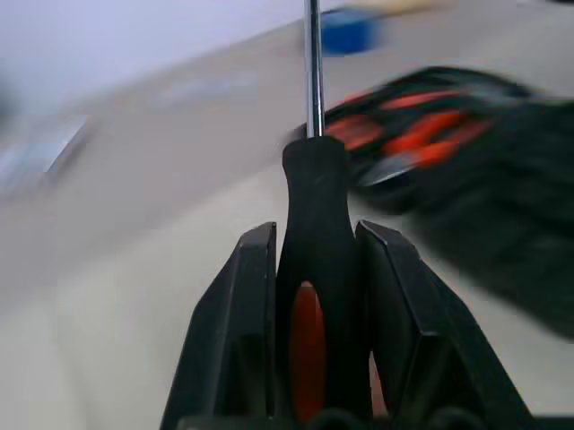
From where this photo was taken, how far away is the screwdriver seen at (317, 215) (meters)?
0.089
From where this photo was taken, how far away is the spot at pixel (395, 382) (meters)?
0.065
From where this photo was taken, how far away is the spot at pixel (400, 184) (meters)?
0.249
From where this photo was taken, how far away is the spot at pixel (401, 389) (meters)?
0.063
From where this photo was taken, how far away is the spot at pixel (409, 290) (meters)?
0.065
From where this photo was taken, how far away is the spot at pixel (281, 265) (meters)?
0.086
